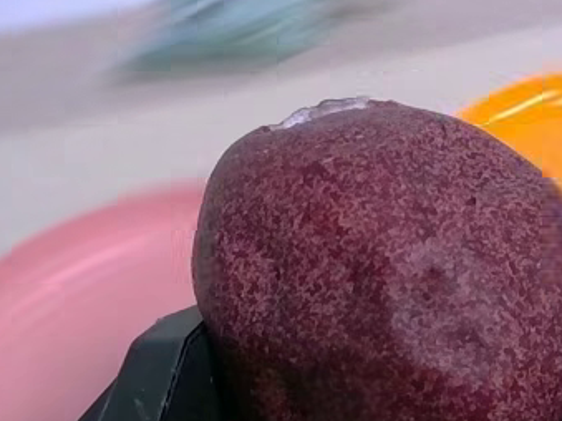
**Question:** What depth does the camera see point (357, 110) at? (Unit: mm) Leave out the unit.
**Answer:** 94

**Question:** What depth does the camera see point (468, 411) at? (Unit: mm) Leave out the unit.
**Answer:** 67

**Question:** What depth does the camera see point (256, 319) at? (Unit: mm) Leave out the unit.
**Answer:** 78

